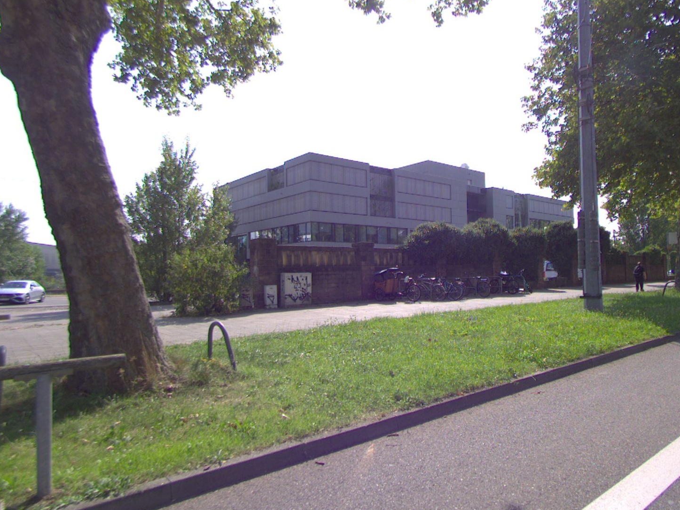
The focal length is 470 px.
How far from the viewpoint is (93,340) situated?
17.2 feet

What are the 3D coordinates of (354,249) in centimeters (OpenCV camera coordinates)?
(63, -21, 1956)

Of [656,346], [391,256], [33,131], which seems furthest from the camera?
[391,256]

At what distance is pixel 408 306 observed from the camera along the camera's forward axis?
1577 centimetres

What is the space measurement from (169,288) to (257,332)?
599 centimetres

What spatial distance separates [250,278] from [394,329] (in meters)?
8.06

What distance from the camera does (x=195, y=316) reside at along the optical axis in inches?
552

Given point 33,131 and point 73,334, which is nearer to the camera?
point 33,131

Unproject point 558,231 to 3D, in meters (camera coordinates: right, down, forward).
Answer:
(14.93, -1.53, 30.87)

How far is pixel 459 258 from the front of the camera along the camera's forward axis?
23.6 meters

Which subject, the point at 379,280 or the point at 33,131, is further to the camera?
the point at 379,280

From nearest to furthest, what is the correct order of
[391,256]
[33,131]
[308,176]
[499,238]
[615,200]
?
[33,131]
[391,256]
[499,238]
[615,200]
[308,176]

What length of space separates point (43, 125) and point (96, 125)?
1.58 ft

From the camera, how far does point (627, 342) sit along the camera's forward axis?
7598 millimetres

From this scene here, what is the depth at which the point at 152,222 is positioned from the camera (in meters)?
27.0

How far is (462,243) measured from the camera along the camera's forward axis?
23371 mm

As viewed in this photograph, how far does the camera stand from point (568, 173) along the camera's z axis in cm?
1897

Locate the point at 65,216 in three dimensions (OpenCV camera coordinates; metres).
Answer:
(-2.88, -0.39, 5.15)

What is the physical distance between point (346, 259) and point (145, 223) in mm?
12685

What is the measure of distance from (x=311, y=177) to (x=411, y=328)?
51302 mm

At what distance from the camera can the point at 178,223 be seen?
28130 mm

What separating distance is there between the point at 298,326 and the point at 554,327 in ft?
18.6
